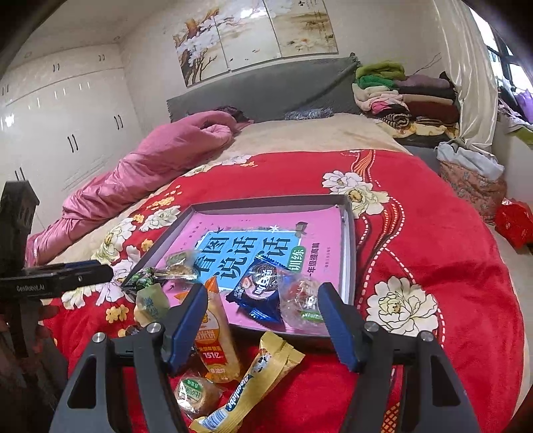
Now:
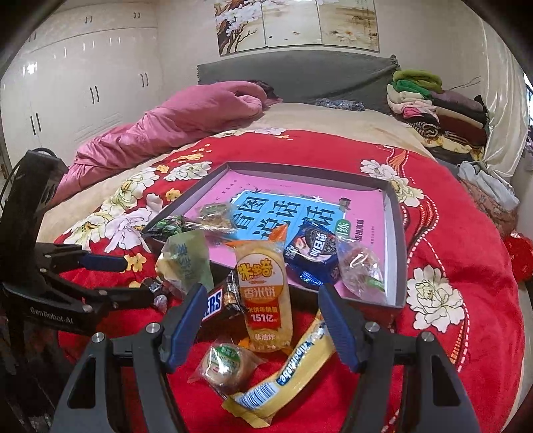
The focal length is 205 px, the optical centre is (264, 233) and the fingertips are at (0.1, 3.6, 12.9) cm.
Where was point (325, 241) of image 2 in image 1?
[271, 276]
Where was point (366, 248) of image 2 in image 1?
[305, 280]
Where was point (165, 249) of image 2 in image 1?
[138, 302]
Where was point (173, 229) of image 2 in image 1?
[144, 281]
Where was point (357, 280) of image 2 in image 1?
[295, 314]
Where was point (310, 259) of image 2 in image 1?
[254, 297]
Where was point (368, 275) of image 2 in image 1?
[302, 311]
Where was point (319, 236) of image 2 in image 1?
[264, 272]
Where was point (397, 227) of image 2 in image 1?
[351, 245]
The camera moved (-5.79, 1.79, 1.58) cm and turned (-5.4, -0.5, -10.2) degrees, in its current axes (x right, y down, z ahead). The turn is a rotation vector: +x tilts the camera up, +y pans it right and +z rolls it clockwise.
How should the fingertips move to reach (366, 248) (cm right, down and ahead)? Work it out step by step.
Same point in image 1: (305, 280)
Lens distortion: too large to triangulate
Estimated depth ~ 15.9 cm
Right of the camera ~ 8.8 cm
Down from the camera ~ 1.3 cm
From the fingertips = (right, down, depth) - fingertips = (8.8, 1.3, 15.9) - (0.1, 3.6, 12.9) = (8.7, -2.3, 3.0) cm
Between the fingers? no
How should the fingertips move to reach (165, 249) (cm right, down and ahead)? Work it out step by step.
Same point in image 1: (138, 302)
Lens distortion: too large to triangulate
Estimated depth ~ 18.8 cm
Right of the camera ~ -9.9 cm
Down from the camera ~ 1.7 cm
From the fingertips = (right, down, depth) - fingertips = (-9.9, 1.7, 18.8) - (0.1, 3.6, 12.9) = (-10.0, -1.9, 5.9) cm
Between the fingers? no
